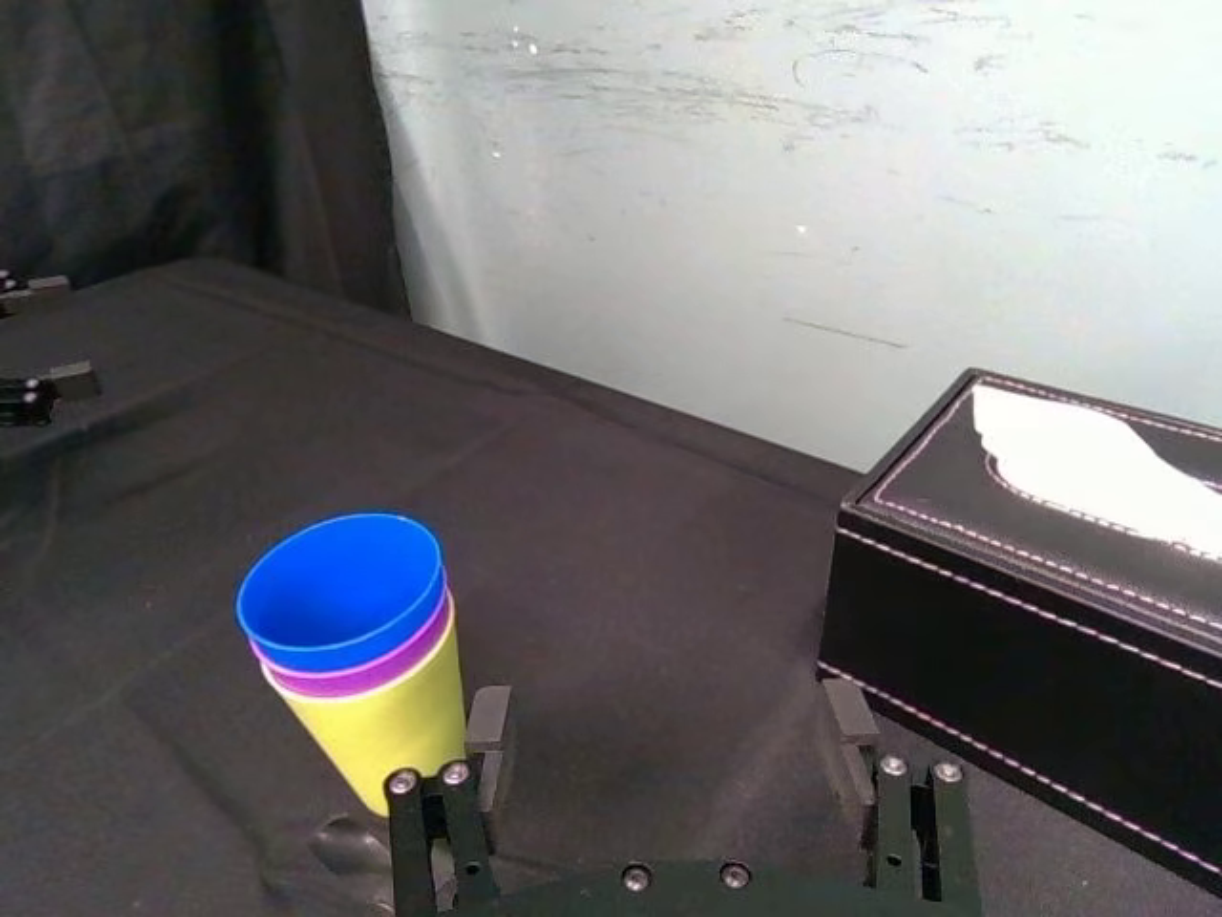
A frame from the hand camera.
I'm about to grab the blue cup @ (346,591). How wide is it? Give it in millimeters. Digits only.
63

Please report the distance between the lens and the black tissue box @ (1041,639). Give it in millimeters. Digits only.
236

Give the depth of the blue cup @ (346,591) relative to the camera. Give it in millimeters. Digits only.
274

